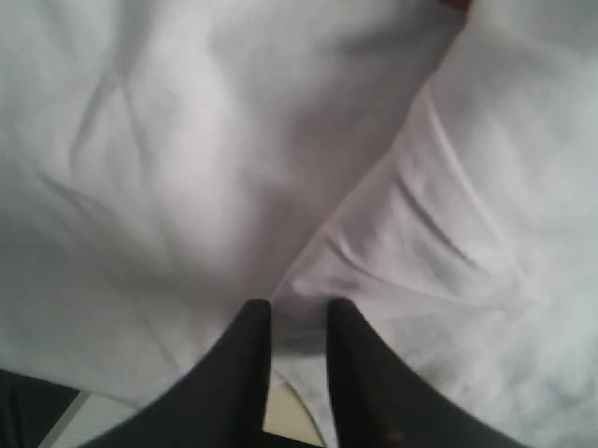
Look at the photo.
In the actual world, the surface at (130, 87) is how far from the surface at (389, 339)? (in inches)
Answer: ~4.0 in
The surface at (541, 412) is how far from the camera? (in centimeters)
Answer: ~14.3 cm
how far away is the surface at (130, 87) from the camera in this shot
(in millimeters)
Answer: ~128 mm
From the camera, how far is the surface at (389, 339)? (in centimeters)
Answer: ~13.1 cm
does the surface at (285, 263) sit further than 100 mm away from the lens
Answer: yes
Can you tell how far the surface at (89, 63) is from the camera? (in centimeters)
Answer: ~12.8 cm
